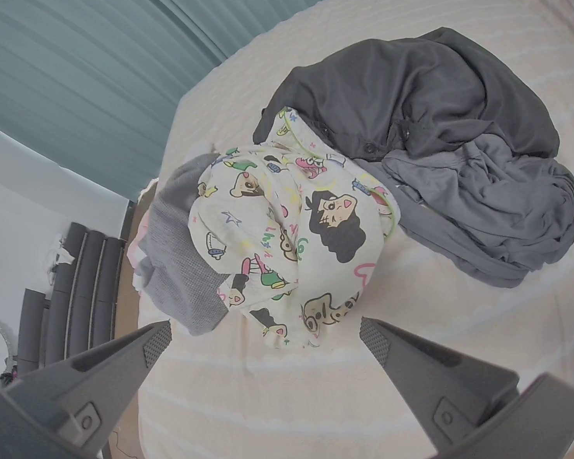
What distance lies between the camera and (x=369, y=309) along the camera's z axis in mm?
191

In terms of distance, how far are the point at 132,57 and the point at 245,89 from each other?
1059 mm

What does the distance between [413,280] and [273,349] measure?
170 millimetres

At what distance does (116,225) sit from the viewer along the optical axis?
1.489 m

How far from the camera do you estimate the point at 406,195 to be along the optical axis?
0.194 metres

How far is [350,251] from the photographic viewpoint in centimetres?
16.9

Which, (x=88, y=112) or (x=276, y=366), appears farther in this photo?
(x=88, y=112)

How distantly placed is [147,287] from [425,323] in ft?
1.101

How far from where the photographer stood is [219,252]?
0.217m

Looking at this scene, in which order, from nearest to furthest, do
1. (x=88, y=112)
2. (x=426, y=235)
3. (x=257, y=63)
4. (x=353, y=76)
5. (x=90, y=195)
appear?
(x=426, y=235) → (x=353, y=76) → (x=257, y=63) → (x=88, y=112) → (x=90, y=195)

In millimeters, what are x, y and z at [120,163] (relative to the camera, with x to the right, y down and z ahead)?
(-1446, -581, 1350)

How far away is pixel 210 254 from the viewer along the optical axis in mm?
216

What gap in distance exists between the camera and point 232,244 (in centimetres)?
21.6

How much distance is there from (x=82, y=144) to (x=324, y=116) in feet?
6.343

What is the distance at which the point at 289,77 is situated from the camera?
0.286 meters

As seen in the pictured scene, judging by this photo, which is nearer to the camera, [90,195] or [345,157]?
[345,157]

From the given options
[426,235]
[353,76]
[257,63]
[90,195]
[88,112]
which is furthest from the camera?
[90,195]

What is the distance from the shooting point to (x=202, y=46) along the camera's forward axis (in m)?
0.851

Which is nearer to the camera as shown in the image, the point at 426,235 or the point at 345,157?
the point at 426,235

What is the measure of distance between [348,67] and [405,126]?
0.102 metres

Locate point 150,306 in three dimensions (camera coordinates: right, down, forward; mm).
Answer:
(-296, 174, 367)

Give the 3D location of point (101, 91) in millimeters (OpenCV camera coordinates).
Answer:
(-1222, -938, 822)

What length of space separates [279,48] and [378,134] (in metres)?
0.585
